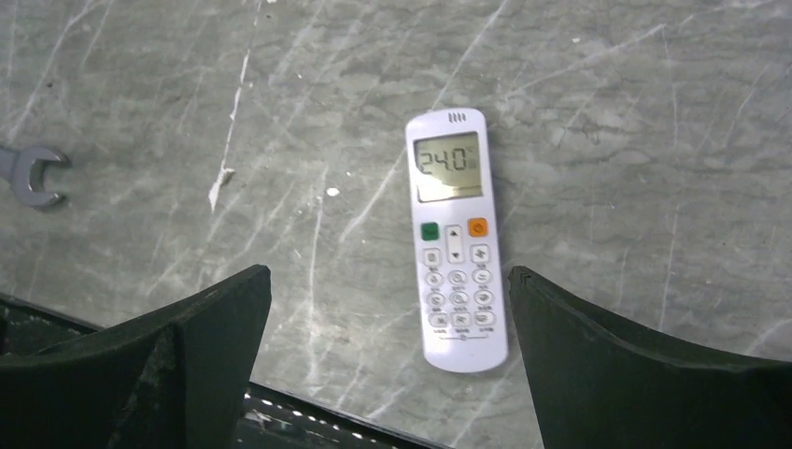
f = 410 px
Q1. Want to know: the wrench or the white remote control, nearer the gripper tips?
A1. The white remote control.

